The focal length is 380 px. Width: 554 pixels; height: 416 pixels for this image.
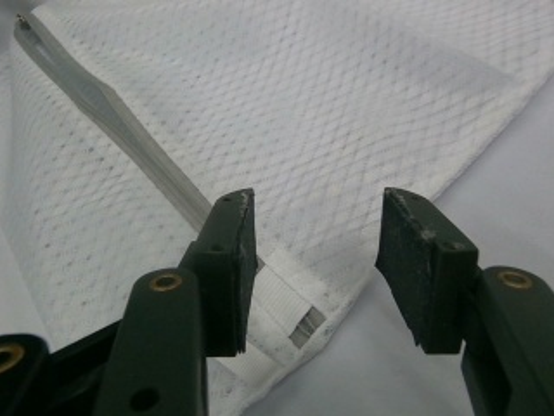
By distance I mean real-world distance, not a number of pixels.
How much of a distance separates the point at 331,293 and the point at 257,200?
0.051 m

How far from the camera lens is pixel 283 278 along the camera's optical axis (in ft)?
0.466

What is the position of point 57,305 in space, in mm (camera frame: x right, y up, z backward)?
(-88, -40, -156)

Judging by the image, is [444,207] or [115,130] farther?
[115,130]

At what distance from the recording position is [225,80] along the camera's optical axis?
0.662 ft

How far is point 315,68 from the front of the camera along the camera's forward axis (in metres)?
0.189

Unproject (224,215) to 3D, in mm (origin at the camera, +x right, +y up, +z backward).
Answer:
(-13, -2, -92)

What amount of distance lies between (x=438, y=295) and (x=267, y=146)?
0.377ft

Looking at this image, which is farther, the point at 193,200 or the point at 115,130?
the point at 115,130

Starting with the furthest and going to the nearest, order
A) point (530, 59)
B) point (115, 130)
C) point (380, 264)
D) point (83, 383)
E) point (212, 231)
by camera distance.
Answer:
point (115, 130), point (530, 59), point (380, 264), point (212, 231), point (83, 383)

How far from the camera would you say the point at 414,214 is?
0.292 feet

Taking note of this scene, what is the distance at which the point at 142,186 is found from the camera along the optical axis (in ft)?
0.566

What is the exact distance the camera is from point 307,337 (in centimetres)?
13.0

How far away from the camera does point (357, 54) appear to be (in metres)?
0.186

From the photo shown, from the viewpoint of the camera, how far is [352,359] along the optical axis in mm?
124

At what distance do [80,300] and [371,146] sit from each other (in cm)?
13.5

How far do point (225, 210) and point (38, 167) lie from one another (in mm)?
146
